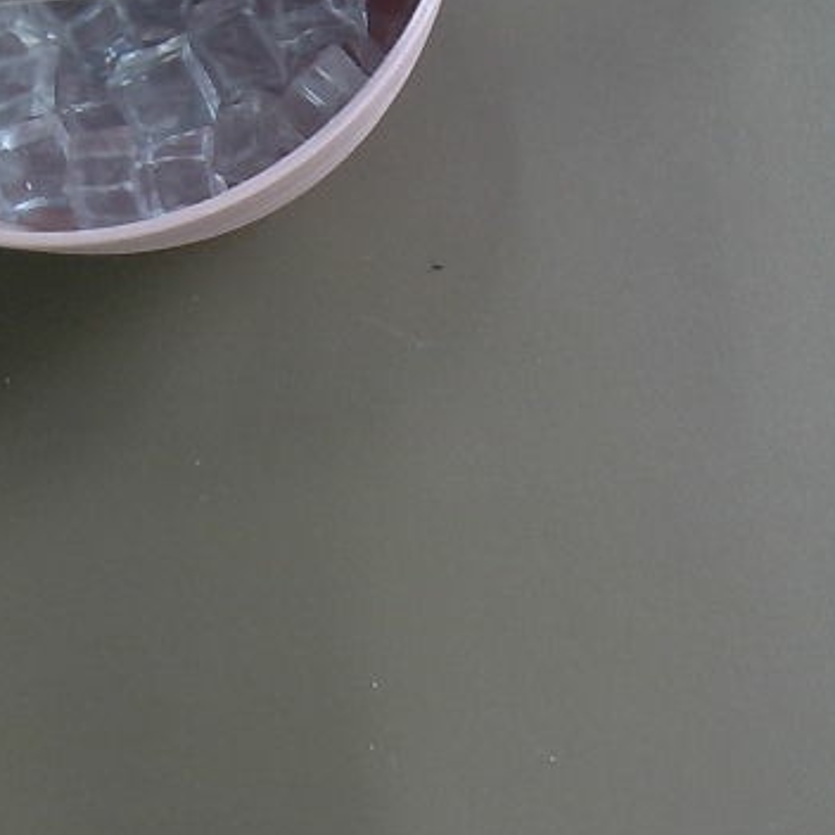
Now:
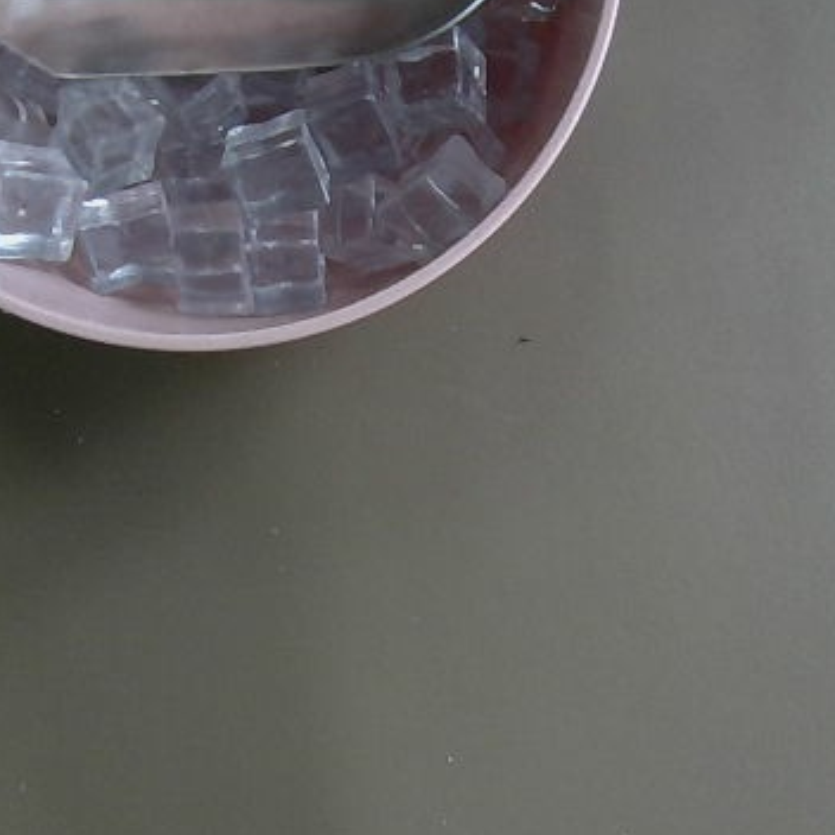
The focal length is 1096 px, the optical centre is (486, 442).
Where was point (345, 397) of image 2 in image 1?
[262, 329]
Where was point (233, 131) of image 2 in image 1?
[124, 57]
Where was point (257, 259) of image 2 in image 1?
[153, 181]
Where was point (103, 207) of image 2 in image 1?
[6, 137]
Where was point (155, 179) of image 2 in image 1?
[55, 111]
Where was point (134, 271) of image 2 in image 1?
[39, 203]
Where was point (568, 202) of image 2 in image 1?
[476, 131]
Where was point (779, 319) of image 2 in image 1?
[690, 235]
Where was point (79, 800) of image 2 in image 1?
[12, 732]
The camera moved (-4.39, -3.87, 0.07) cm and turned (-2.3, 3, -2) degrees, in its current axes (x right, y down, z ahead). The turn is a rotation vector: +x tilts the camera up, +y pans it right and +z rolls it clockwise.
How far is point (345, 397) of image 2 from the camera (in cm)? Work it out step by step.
In image 1: (262, 329)
Lens distortion: small
With the camera's turn undone = (262, 329) rotated by (2.3, -3, 2) degrees = (205, 274)
Shift in x = 205 − 345 = -140 px
Pixels from centre = 205 − 486 = -281 px
Depth = (focal length × move right − pixels from centre × move ahead) ÷ shift = (1096 × (-4.39) − (-281) × 0.07) ÷ (-140) = (-4811.44 − (-19.67)) ÷ (-140) = -4791.77 ÷ (-140) = 34.2 cm
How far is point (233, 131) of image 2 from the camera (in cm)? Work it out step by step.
In image 1: (124, 57)
Lens distortion: small
With the camera's turn undone = (124, 57) rotated by (2.3, -3, 2) degrees = (68, -15)
Shift in x = 68 − 233 = -165 px
Pixels from centre = 68 − 486 = -418 px
Depth = (focal length × move right − pixels from centre × move ahead) ÷ shift = (1096 × (-4.39) − (-418) × 0.07) ÷ (-165) = (-4811.44 − (-29.26)) ÷ (-165) = -4782.18 ÷ (-165) = 29.0 cm
